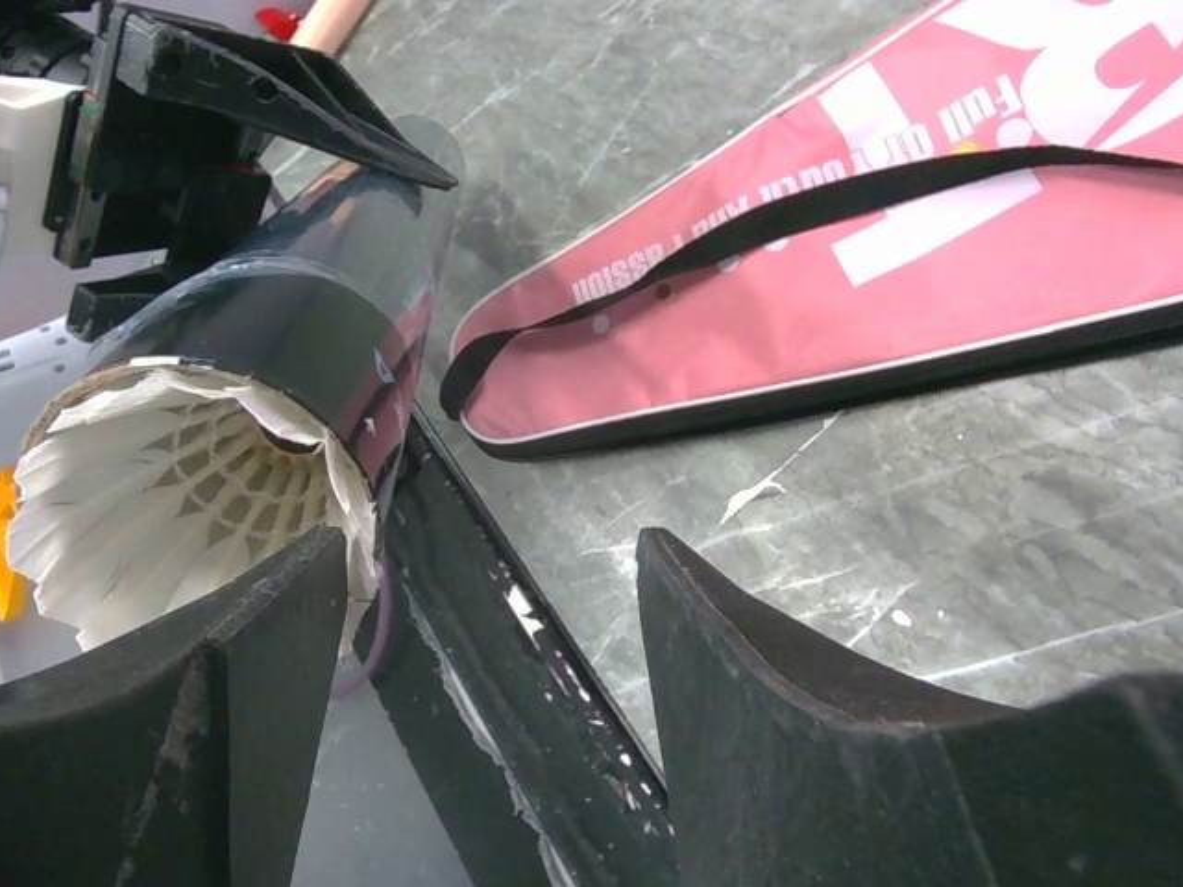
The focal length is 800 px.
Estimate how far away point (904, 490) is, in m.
0.351
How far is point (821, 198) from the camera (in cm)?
37.5
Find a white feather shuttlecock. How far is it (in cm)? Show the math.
Location: (172, 488)
Edges: (10, 534), (336, 438)
Size in pixels = √((336 - 10)² + (534 - 438)²) = 340 px
True size ≈ 6.0 cm
Distance = focal length × true size / size in pixels = 800 × 6.0 / 340 = 14.1 cm
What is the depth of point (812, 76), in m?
0.413
